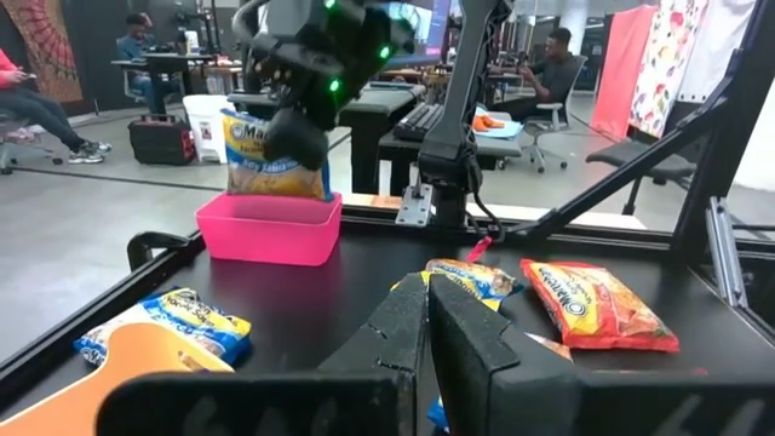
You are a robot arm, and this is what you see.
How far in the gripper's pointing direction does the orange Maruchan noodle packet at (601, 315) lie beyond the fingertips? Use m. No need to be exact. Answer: ~0.26m
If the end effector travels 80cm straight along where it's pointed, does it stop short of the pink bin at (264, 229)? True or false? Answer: false
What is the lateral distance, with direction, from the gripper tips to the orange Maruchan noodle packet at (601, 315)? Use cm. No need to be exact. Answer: right by 21cm
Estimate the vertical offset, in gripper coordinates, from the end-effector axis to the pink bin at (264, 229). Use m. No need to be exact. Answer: down by 0.13m
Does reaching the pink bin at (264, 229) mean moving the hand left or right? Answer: left
